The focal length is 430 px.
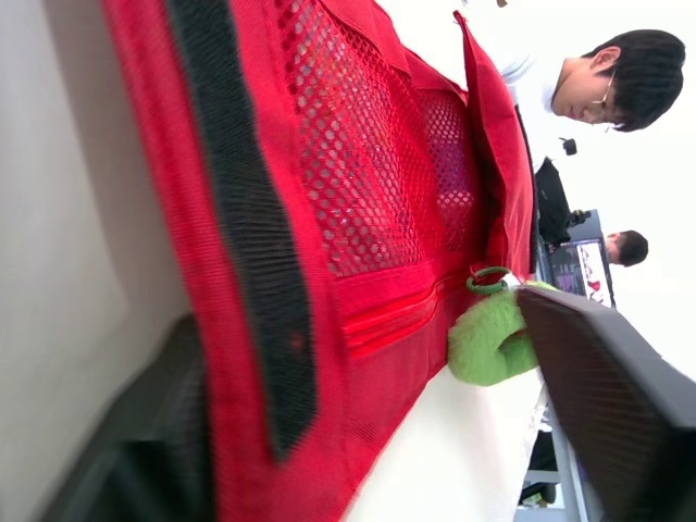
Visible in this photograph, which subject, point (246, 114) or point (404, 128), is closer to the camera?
point (246, 114)

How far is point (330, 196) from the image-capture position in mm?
122

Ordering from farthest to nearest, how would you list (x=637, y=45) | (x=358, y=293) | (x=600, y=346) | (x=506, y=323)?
(x=637, y=45)
(x=506, y=323)
(x=358, y=293)
(x=600, y=346)

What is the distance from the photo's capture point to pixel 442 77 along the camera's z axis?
23.1cm

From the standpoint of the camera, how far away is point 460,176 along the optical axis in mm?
234

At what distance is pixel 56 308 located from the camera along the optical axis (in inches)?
2.76

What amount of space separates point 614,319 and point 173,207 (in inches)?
3.18

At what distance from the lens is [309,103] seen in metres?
0.119

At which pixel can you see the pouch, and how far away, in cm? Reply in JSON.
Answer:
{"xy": [359, 196], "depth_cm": 13.4}

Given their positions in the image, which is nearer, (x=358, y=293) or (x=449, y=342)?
(x=358, y=293)

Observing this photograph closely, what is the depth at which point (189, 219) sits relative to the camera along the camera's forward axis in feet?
0.250

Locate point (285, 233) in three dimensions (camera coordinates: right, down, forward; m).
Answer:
(-0.013, -0.006, 0.087)

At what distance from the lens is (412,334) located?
154 mm

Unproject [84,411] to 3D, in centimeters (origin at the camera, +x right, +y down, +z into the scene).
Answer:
(-4.3, 2.4, 6.9)

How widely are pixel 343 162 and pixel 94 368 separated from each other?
8.7 cm

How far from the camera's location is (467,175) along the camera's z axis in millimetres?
241

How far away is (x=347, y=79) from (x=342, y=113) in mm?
16

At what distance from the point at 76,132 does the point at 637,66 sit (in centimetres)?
118.3
